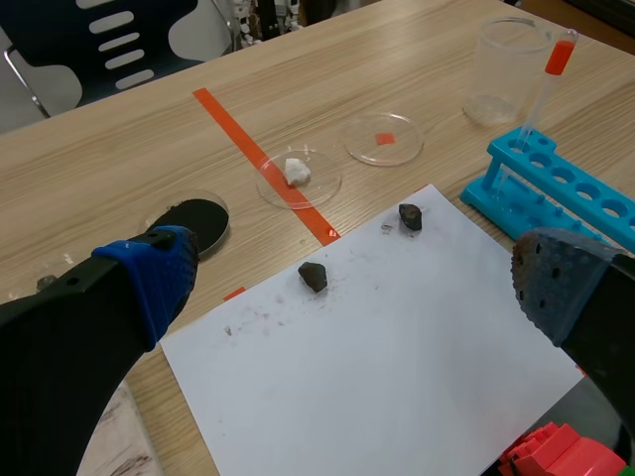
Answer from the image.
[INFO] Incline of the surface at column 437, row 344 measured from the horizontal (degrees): 0 degrees
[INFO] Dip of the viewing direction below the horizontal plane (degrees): 52 degrees
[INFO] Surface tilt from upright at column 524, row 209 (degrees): 88 degrees
